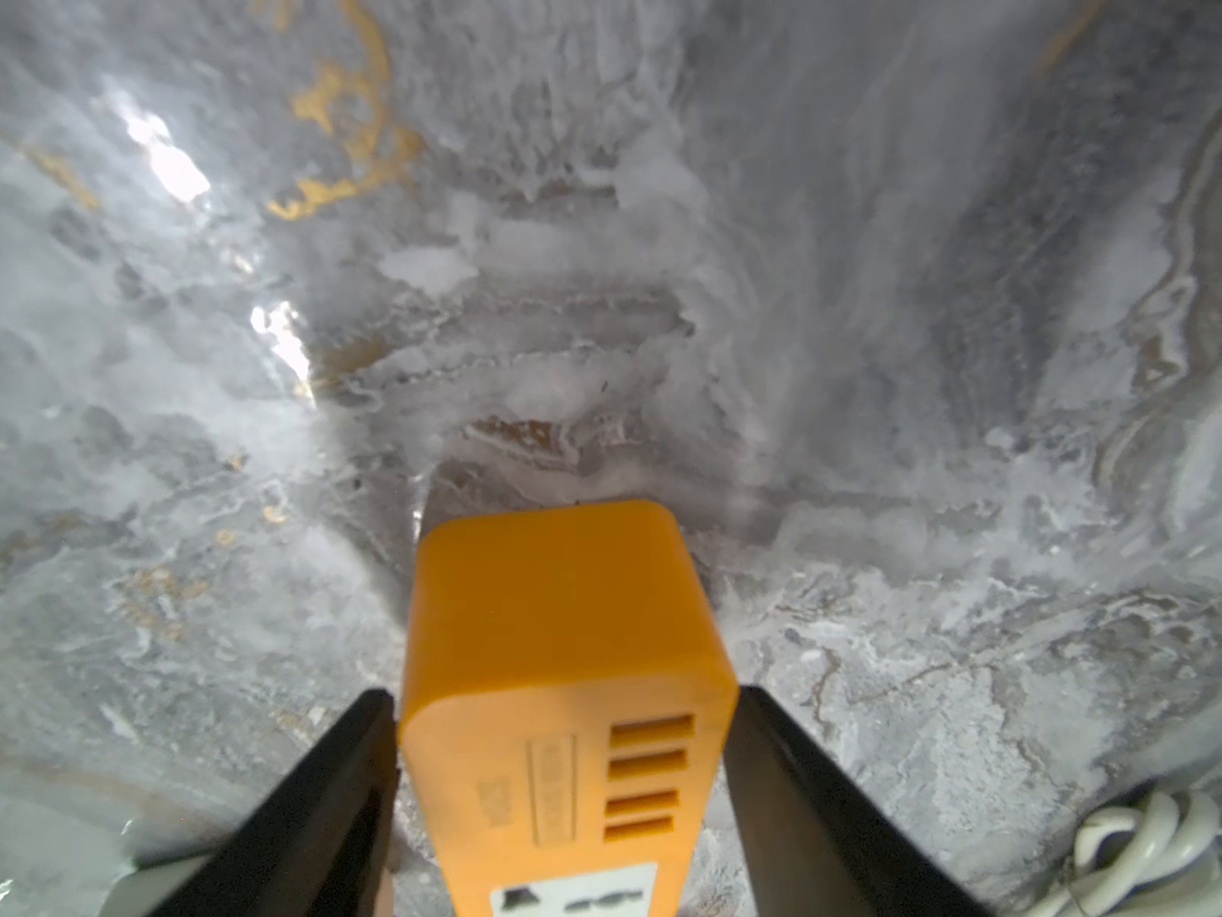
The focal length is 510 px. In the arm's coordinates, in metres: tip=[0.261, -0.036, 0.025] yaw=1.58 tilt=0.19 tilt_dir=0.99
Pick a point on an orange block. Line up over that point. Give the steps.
Orange block: at (568, 676)
Where the gripper would land: (565, 723)
Offset right in the picture: about -0.001 m
Offset up in the picture: about 0.033 m
Picture right, in the arm's axes = (cos(yaw), sin(yaw)) = (cos(1.58), sin(1.58)) = (-0.009, 1.000)
Picture up, in the arm's axes = (-sin(yaw), cos(yaw)) = (-1.000, -0.009)
Move = offset right * picture right + offset up * picture up = -0.001 * (-0.009, 1.000) + 0.033 * (-1.000, -0.009) = (-0.033, -0.001) m
New position = tip + move = (0.261, -0.036) + (-0.033, -0.001) = (0.228, -0.037) m
Distance to move = sqrt((-0.033)^2 + (-0.001)^2) = 0.033 m
Lined up before moving (within 0.02 m)? 0.033 >= 0.02, so no
